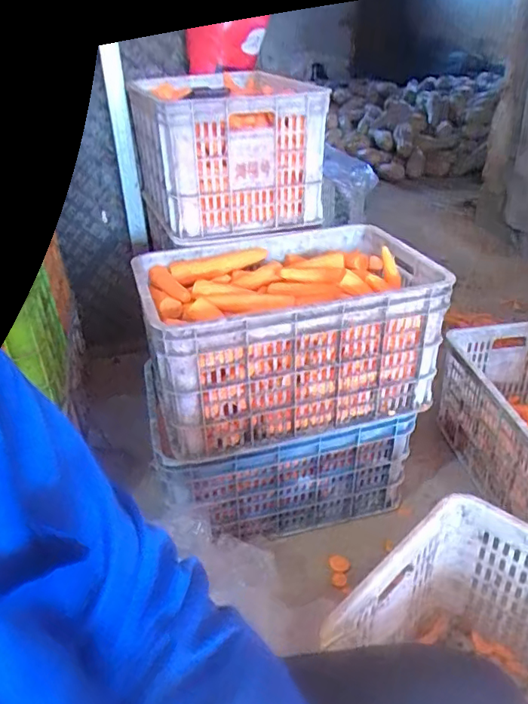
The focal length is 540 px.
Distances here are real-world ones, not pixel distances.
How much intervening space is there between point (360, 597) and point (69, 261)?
1490 mm

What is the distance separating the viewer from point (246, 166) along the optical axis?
119.6cm

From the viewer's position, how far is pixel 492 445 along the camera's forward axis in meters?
1.20

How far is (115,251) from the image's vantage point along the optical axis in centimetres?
176.2

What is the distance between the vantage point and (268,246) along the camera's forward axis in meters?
1.19

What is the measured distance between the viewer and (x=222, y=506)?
107.3 centimetres

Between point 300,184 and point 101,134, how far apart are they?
0.80 m

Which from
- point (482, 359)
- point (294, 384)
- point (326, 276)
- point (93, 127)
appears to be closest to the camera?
point (294, 384)

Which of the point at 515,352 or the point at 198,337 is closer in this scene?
the point at 198,337

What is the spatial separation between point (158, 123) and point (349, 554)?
0.97 meters

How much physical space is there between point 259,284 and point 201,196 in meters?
0.25

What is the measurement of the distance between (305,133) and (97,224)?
0.86 meters

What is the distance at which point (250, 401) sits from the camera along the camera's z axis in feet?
3.14

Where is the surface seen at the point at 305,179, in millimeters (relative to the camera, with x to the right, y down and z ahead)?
(94, -396, 1251)

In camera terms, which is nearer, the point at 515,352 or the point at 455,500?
the point at 455,500

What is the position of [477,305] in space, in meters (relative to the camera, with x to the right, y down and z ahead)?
(0.903, -0.196, 2.300)

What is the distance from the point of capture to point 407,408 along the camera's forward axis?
42.20 inches

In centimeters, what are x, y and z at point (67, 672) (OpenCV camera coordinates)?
(-9.0, 14.8, 25.1)

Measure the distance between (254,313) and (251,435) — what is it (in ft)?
0.80

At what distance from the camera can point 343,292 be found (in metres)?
1.01

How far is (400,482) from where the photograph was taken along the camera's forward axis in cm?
117.9

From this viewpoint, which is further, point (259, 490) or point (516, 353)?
point (516, 353)

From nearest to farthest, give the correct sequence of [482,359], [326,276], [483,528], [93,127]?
[483,528], [326,276], [482,359], [93,127]
